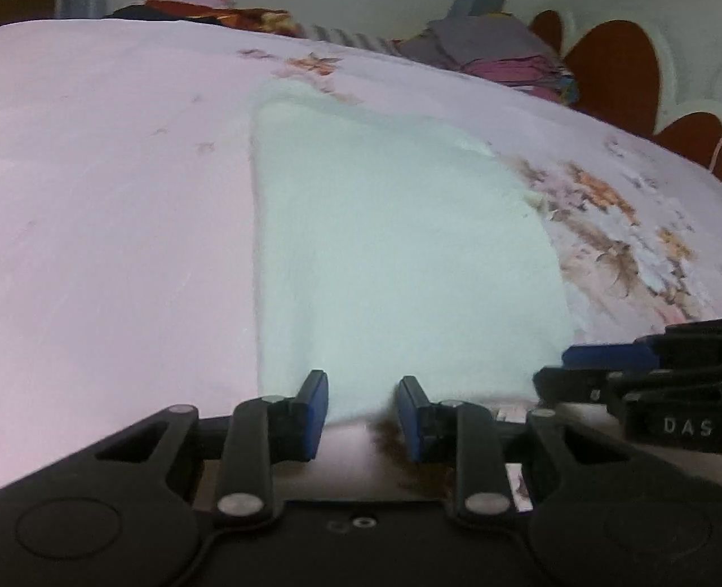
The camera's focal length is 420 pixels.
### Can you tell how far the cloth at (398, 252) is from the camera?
approximately 0.212 meters

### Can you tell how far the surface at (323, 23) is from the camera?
approximately 1.717 meters

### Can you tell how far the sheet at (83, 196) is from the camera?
approximately 0.220 meters

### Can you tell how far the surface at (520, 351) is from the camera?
approximately 0.199 meters

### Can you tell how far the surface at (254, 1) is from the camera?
approximately 1.556 meters

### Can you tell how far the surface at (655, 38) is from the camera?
approximately 1.099 meters

